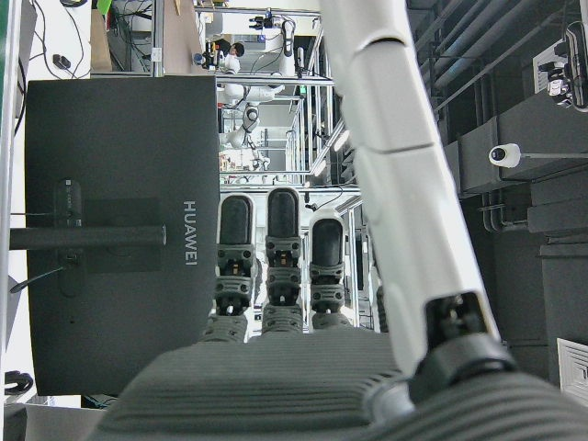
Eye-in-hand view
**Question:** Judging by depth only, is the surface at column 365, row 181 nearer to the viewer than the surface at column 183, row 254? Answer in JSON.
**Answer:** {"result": true}

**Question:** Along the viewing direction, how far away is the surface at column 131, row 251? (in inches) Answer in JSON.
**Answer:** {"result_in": 27.7}

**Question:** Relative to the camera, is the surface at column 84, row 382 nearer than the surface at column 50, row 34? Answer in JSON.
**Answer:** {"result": true}

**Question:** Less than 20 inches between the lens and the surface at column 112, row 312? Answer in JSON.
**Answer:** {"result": false}

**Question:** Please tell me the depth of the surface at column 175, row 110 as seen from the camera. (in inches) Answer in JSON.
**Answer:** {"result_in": 28.2}

